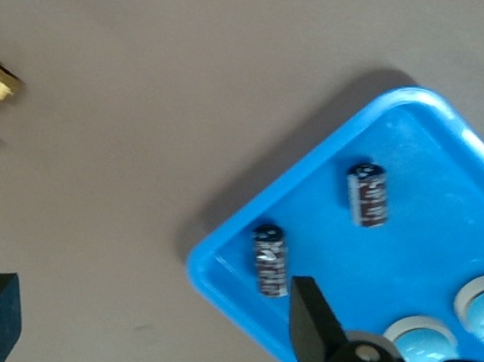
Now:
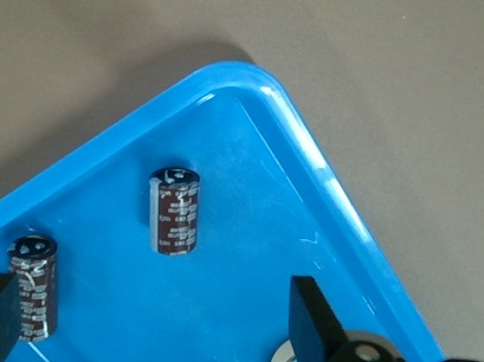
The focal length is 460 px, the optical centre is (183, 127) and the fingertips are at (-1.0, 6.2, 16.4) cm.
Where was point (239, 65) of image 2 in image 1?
[405, 89]
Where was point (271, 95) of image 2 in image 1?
[434, 105]
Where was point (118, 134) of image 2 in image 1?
[326, 150]
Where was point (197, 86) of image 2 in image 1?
[374, 110]
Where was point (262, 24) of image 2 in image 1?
[415, 51]
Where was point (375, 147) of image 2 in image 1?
out of view
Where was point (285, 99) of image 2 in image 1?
[443, 103]
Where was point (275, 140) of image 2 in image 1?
[438, 133]
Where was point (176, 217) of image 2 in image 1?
[372, 200]
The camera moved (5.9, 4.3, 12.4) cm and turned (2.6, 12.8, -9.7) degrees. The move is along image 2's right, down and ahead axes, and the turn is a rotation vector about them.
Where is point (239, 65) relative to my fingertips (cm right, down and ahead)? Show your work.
Same point in image 1: (405, 89)
Lens distortion: small
Without the rotation = (405, 89) rotated by (-2.6, -12.8, 9.7) degrees = (290, 139)
Parallax in y = 139 - 65 = 74 px
Pixels from centre = 139 - 127 = 12 px
Depth = (focal length × move down - pixels from centre × move ahead) / parallax = (460 × 4.3 - 12 × 12.4) / 74 = (1978 - 148.8) / 74 = 1829.2 / 74 = 24.7 cm
Right of the camera = (x - centre x) × depth / focal length = (239 - 183) × 24.7 / 460 = 3.0 cm
Down from the camera = (y - centre y) × depth / focal length = (65 - 127) × 24.7 / 460 = -3.3 cm
From the fingertips = (right, down, depth) - fingertips = (3.0, -3.3, 24.7) - (-1.0, 6.2, 16.4) = (4.0, -9.5, 8.3) cm
Between the fingers? no
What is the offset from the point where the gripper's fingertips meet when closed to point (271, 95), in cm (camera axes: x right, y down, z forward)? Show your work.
Same point in image 1: (434, 105)
Lens distortion: small
Without the rotation = (434, 105) rotated by (-2.6, -12.8, 9.7) degrees = (312, 158)
Parallax in y = 158 - 95 = 63 px
Pixels from centre = 158 - 127 = 31 px
Depth = (focal length × move down - pixels from centre × move ahead) / parallax = (460 × 4.3 - 31 × 12.4) / 63 = (1978 - 384.4) / 63 = 1593.6 / 63 = 25.3 cm
Right of the camera = (x - centre x) × depth / focal length = (271 - 183) × 25.3 / 460 = 4.8 cm
Down from the camera = (y - centre y) × depth / focal length = (95 - 127) × 25.3 / 460 = -1.8 cm
From the fingertips = (right, down, depth) - fingertips = (4.8, -1.8, 25.3) - (-1.0, 6.2, 16.4) = (5.8, -8.0, 8.9) cm
Between the fingers? no
